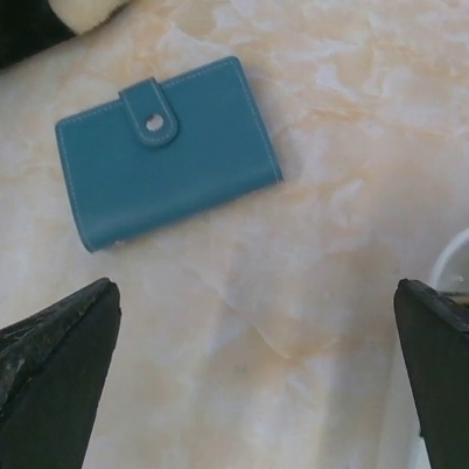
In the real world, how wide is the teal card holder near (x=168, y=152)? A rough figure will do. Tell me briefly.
The true width of the teal card holder near (x=168, y=152) is 10cm.
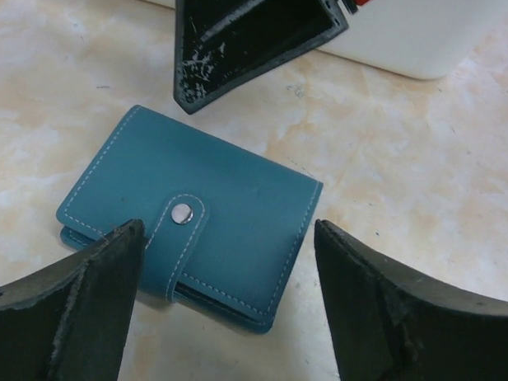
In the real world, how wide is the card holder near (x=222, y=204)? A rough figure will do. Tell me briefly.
The true width of the card holder near (x=222, y=204) is 10cm.
